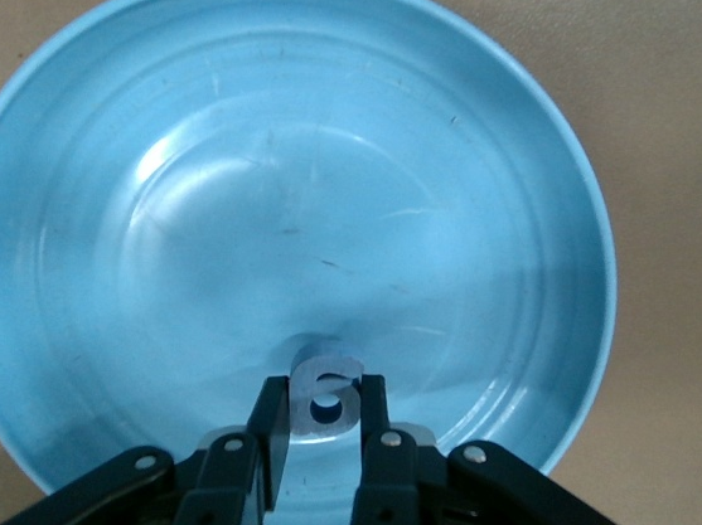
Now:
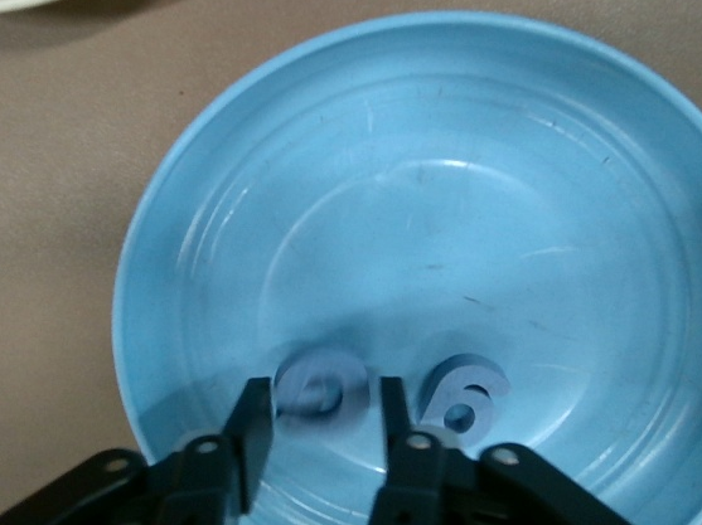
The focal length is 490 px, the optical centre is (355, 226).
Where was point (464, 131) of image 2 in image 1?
[311, 92]
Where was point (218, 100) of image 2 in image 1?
[35, 59]
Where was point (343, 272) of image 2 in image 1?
[201, 239]
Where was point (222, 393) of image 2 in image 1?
[91, 367]
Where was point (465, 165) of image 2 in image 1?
[315, 127]
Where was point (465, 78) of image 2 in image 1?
[304, 37]
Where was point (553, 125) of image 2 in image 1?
[399, 84]
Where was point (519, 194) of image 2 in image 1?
[372, 156]
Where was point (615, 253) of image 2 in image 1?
[470, 214]
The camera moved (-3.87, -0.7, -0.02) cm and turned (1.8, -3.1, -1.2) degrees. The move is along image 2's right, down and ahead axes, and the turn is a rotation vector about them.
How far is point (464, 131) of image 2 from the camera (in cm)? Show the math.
Match in image 1: (311, 92)
Lens distortion: small
With the camera's turn undone = (311, 92) rotated by (-1.8, 3.1, 1.2) degrees = (340, 108)
Disparity in x = 340 - 464 = -124 px
Pixels from centre = 340 - 355 = -15 px
Depth = (focal length · move right - pixels from centre · move ahead) / disparity = (490 · (-3.87) - (-15) · (-0.02)) / (-124) = (-1896.3 - 0.3) / (-124) = -1896.6 / (-124) = 15.3 cm
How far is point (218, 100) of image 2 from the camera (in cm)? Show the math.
Match in image 1: (35, 59)
Lens distortion: small
With the camera's turn undone = (35, 59) rotated by (-1.8, 3.1, 1.2) degrees = (78, 75)
Disparity in x = 78 - 218 = -140 px
Pixels from centre = 78 - 355 = -277 px
Depth = (focal length · move right - pixels from centre · move ahead) / disparity = (490 · (-3.87) - (-277) · (-0.02)) / (-140) = (-1896.3 - 5.54) / (-140) = -1901.84 / (-140) = 13.6 cm
